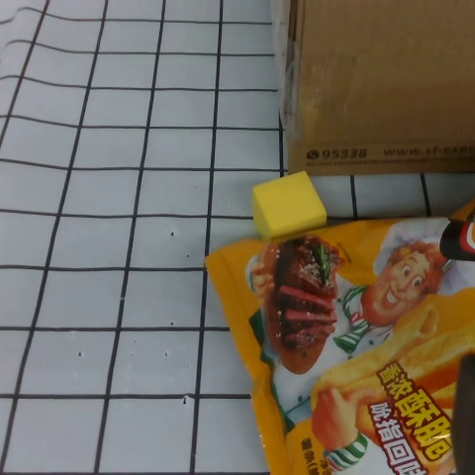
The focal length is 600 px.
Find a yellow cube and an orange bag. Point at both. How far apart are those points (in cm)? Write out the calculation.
Yellow cube: pixel (288, 204), depth ≈ 36.1 cm
Orange bag: pixel (391, 298), depth ≈ 29.3 cm
Gap in the image plane ≈ 7.0 cm
Depth gap = 36.1 − 29.3 = 6.8 cm
Distance = √(gap in the image plane² + depth gap²) = √(7.0² + 6.8²) = 9.8 cm
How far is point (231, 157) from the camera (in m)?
0.432
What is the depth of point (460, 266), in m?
0.274
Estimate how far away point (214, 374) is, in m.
0.340
